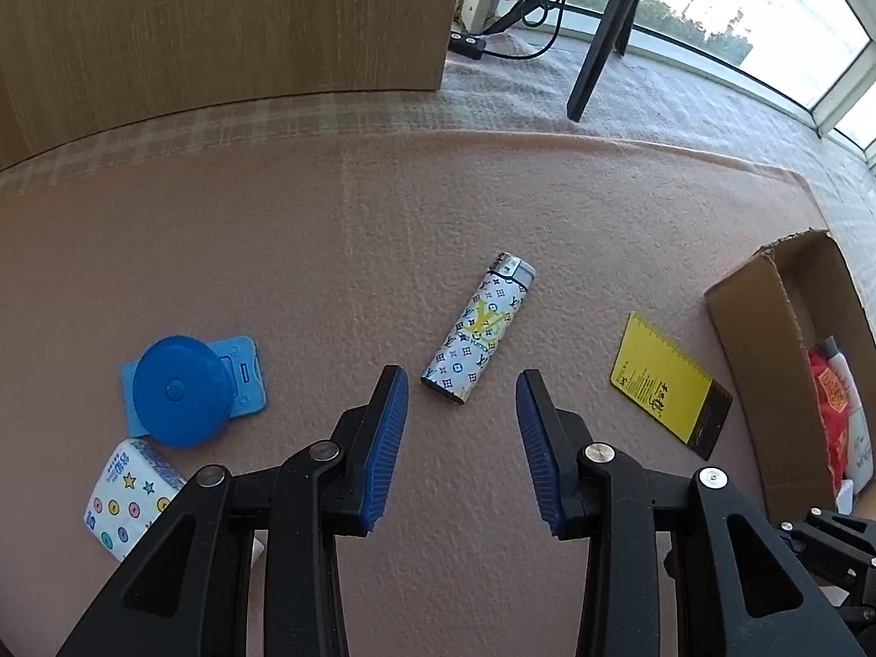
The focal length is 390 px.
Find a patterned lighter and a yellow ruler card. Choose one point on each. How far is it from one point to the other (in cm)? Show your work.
Patterned lighter: pixel (458, 364), depth ≈ 17.2 cm
Yellow ruler card: pixel (654, 375), depth ≈ 20.1 cm
Gap across the image ≈ 11.5 cm
Depth gap = 20.1 − 17.2 = 2.9 cm
Distance = √(gap across the image² + depth gap²) = √(11.5² + 2.9²) = 11.9 cm
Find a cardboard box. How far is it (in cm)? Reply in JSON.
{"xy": [763, 338], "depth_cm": 18.5}
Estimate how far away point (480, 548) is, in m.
0.144
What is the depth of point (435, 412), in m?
0.169
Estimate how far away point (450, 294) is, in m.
0.198
